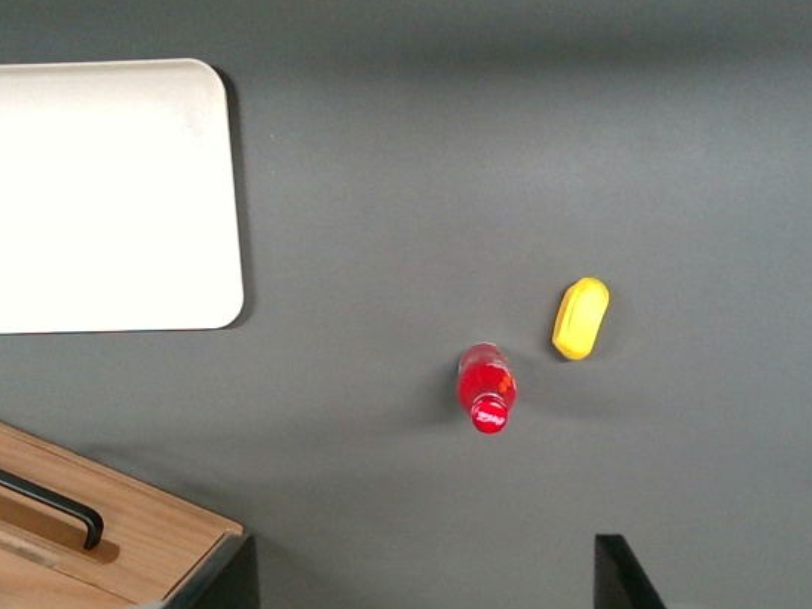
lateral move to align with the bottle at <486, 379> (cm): 3.5 right
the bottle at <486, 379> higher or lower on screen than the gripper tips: higher
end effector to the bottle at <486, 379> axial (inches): 13.4
